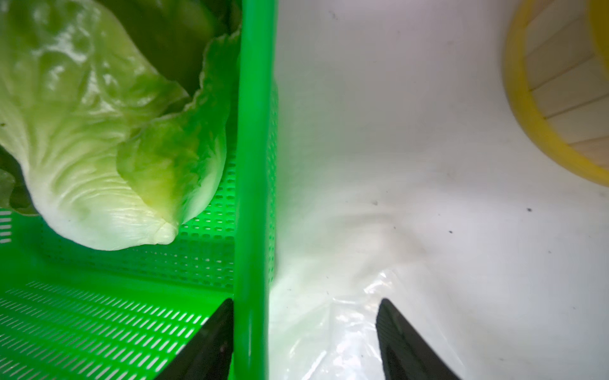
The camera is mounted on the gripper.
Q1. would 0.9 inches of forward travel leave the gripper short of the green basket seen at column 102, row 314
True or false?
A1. True.

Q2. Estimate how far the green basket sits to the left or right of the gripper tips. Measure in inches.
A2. 6.5 inches to the left.

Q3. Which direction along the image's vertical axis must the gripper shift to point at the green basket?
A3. Down.

